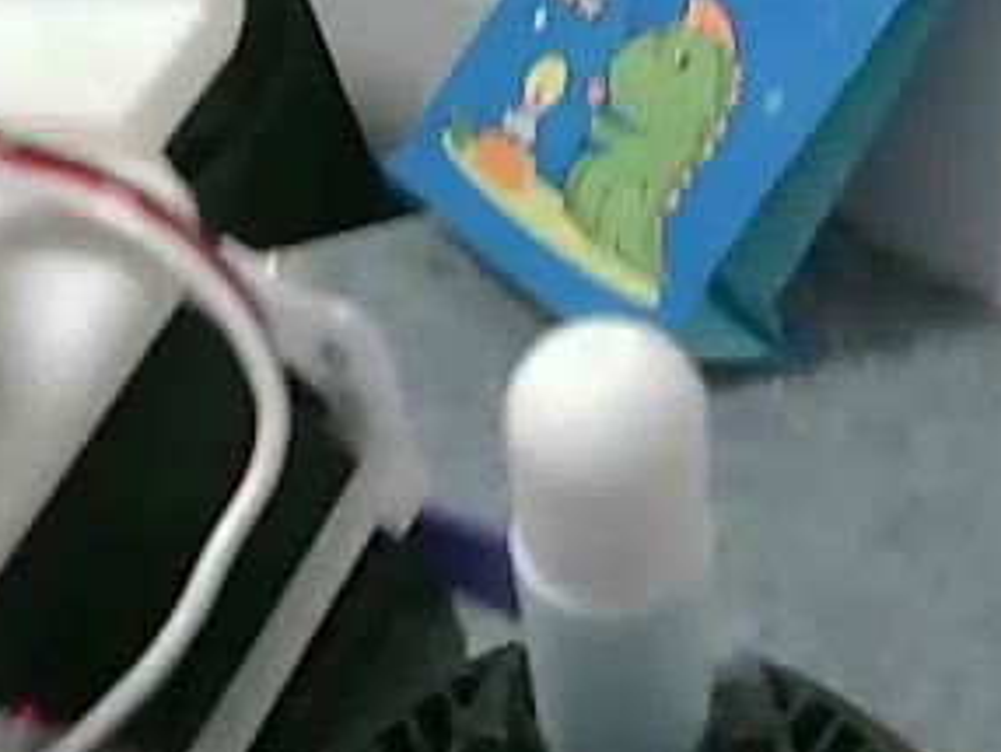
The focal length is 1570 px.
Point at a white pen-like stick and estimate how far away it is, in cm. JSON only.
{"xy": [638, 666], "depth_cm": 11.2}
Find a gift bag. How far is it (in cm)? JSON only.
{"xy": [645, 138], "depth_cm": 57.9}
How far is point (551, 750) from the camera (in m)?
0.121
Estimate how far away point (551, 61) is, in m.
0.628
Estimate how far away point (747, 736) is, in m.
0.119
